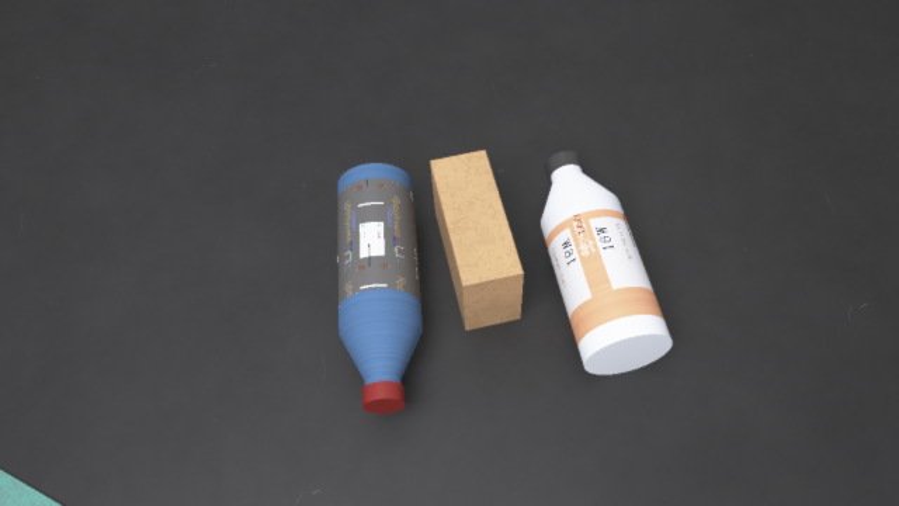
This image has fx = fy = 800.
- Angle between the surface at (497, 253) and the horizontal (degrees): 0
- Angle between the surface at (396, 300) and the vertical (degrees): 60
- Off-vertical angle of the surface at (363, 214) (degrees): 76
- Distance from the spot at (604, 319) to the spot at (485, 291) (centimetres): 9
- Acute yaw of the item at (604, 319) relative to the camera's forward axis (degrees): 7
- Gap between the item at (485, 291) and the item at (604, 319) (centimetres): 3
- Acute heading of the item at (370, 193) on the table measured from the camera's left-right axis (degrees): 85
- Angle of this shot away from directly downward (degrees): 31
